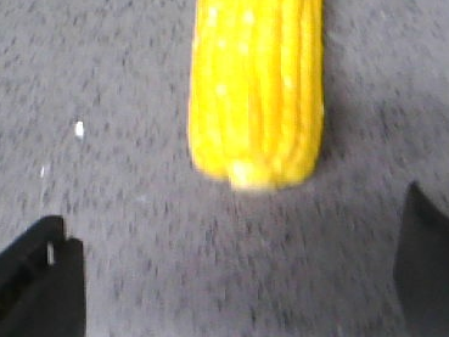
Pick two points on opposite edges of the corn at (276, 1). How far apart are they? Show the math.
Physical size ~ 5.0 cm
Edges: (197, 1), (323, 1)
Apparent size = 323 - 197 = 126 px
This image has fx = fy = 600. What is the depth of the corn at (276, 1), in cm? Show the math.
Depth = focal length * physical size / apparent size = 600 * 5.0 / 126 = 23.8 cm
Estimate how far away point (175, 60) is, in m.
0.267
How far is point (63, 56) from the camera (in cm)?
27.0
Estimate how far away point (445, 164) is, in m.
0.248
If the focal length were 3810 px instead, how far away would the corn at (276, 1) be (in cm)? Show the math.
Depth = focal length * physical size / apparent size = 3810 * 5.0 / 126 = 151.2 cm
